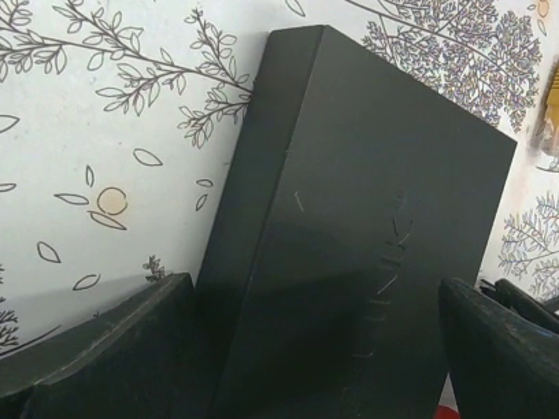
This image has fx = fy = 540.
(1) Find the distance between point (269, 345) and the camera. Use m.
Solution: 0.142 m
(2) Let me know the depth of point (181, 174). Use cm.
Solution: 14.8 cm
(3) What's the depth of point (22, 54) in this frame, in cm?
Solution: 12.2 cm
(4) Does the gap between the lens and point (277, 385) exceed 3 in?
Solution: Yes
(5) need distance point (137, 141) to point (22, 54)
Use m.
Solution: 0.032 m
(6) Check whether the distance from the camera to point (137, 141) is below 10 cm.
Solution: No
